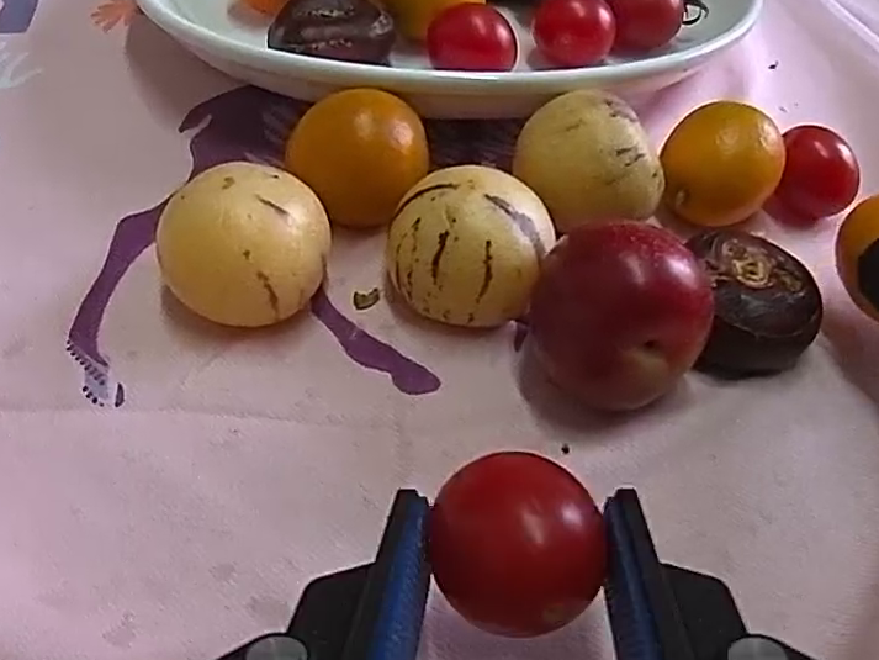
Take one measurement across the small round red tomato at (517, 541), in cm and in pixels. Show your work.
Physical size ~ 2.9 cm
Opposite edges: (517, 452), (517, 635)
Size in the image = 635 - 452 = 183 px
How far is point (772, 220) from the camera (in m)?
0.227
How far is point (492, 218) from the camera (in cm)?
17.0
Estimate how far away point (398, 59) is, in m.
0.251
